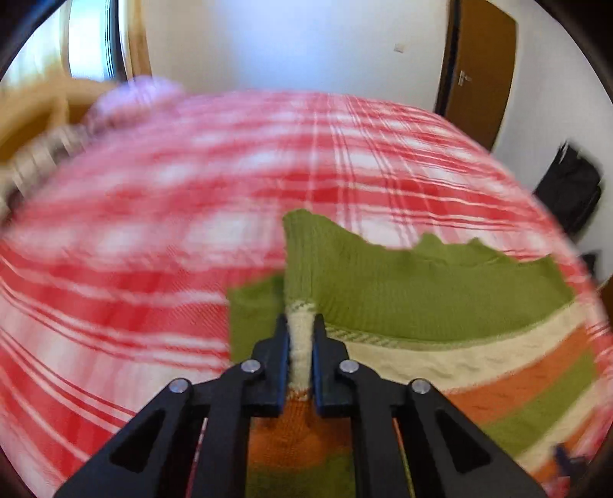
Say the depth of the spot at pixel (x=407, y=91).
155.5 centimetres
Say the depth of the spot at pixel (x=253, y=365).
7.7 centimetres
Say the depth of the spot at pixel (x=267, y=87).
160.0 centimetres
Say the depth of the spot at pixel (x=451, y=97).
139.5 centimetres
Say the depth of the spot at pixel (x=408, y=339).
13.9 centimetres
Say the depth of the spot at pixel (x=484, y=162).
46.9 centimetres
